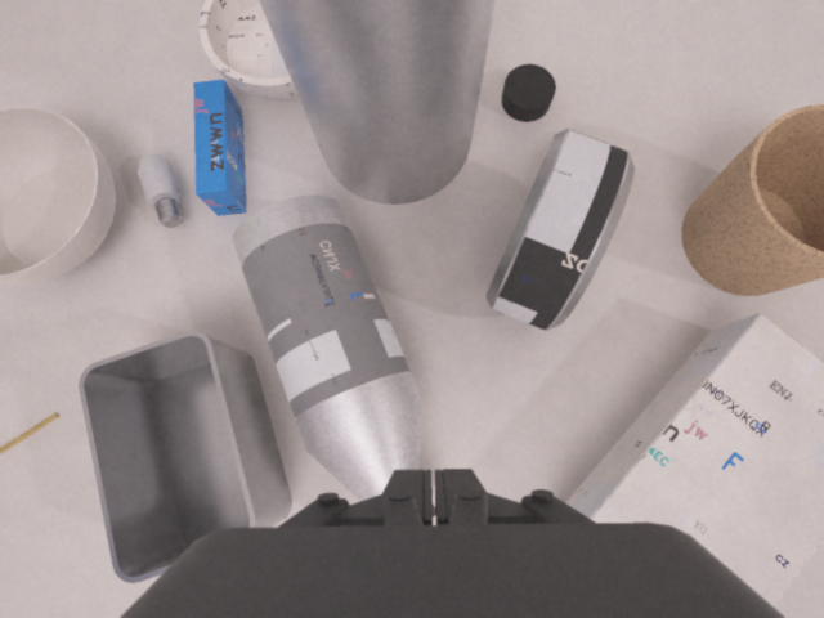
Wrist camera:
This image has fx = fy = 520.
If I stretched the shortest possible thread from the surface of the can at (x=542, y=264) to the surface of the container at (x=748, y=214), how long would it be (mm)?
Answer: About 45 mm
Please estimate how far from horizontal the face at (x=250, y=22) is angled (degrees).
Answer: About 0°
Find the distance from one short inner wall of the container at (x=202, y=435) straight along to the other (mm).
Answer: About 84 mm
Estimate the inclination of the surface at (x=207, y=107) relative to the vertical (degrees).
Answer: About 90°
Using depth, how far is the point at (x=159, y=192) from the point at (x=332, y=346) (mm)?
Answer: About 140 mm
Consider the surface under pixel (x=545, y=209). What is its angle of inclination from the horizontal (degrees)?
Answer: About 16°
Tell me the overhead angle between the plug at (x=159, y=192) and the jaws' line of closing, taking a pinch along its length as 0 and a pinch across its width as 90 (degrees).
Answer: About 69°
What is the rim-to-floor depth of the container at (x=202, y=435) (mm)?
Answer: About 54 mm
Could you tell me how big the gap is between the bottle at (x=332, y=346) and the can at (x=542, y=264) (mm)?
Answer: About 45 mm
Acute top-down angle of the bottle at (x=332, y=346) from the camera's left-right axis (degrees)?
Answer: About 67°
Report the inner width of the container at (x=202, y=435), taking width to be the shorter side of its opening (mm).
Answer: About 52 mm
